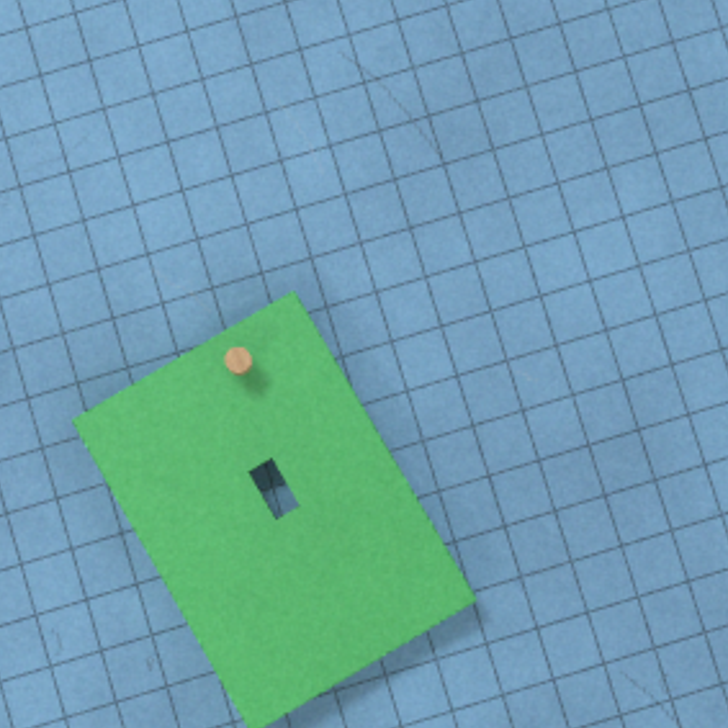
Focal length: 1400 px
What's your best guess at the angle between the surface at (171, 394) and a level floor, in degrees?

0

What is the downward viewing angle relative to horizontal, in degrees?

84

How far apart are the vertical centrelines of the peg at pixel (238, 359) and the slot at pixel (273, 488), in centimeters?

3

